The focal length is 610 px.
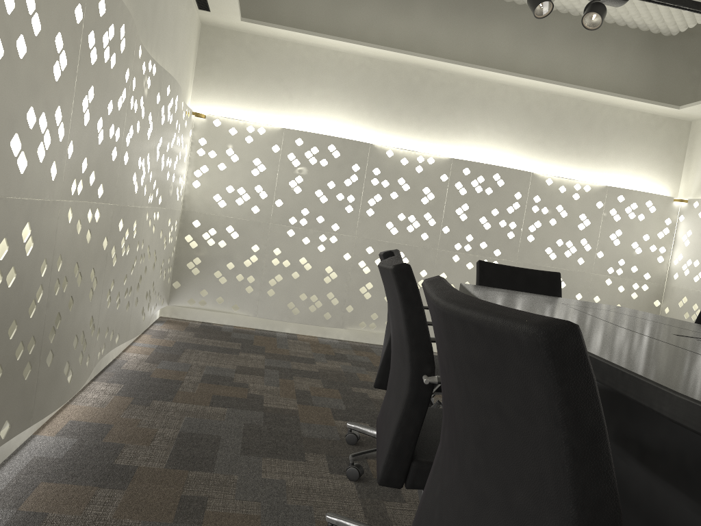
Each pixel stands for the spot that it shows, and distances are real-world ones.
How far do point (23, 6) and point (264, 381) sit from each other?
6.68 feet

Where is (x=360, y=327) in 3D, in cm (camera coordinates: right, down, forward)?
(7, 47, 442)

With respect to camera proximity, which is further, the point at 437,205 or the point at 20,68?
the point at 437,205

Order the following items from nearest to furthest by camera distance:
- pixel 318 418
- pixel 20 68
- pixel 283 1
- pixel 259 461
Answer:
pixel 20 68, pixel 259 461, pixel 318 418, pixel 283 1

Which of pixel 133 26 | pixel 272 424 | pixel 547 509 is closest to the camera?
pixel 547 509

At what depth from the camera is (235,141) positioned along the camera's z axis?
13.4ft

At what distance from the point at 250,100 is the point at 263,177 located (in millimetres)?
563

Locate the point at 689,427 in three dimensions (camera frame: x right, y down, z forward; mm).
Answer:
(438, 213, 785)

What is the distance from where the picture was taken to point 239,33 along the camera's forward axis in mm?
4153

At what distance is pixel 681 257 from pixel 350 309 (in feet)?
8.22

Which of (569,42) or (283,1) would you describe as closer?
(283,1)

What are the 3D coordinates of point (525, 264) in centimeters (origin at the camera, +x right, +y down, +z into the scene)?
(127, 1, 440)

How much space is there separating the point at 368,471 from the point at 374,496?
19cm

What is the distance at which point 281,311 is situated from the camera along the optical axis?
418cm

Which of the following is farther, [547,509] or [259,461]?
[259,461]

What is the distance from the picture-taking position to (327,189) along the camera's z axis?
4.18 m

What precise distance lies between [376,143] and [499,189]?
0.94 m

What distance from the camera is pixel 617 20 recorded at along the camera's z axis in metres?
4.15

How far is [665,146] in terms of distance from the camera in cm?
463

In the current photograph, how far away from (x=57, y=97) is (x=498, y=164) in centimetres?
346

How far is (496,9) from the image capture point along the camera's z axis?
4377mm

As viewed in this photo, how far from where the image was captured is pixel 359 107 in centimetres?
430

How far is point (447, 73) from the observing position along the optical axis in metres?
4.37
